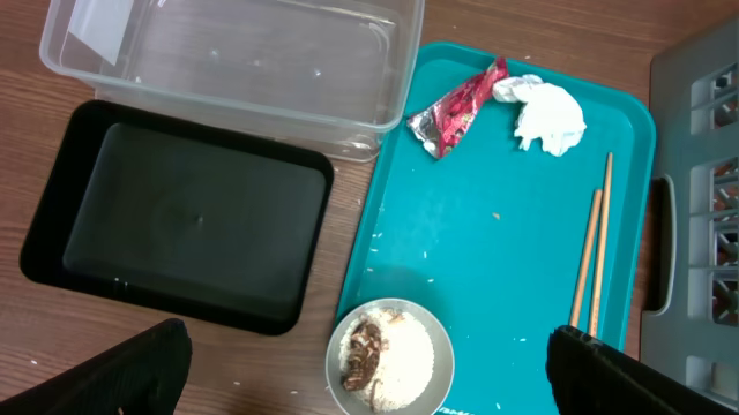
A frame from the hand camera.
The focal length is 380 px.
Tell me if the black tray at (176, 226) is further right than the fingers. Answer yes or no.
Answer:
no
How far ahead along the tool axis is the thin wooden chopstick at (598, 191) from the TCP? Use a full sentence.
Answer:
The axial distance from the jaws to the thin wooden chopstick at (598, 191) is 324 millimetres.
Is the gap between the fingertips and the white tissue smaller than 750 millimetres? Answer yes or no.
Answer:
yes
How far does the TCP still need to travel forward to reach the level of the red wrapper? Use a full sentence.
Answer:
The approach-axis offset between the TCP and the red wrapper is 330 millimetres.
What's the along-axis gap between the gripper tips and the black tray? Use a full sentence.
Answer:
Along where the gripper points, the separation between its tips and the black tray is 275 millimetres.
Measure the sideways offset of the thin wooden chopstick at (598, 191) from the jaws. Use a full sentence.
Answer:
The left/right displacement of the thin wooden chopstick at (598, 191) relative to the tool tip is 262 millimetres to the right.
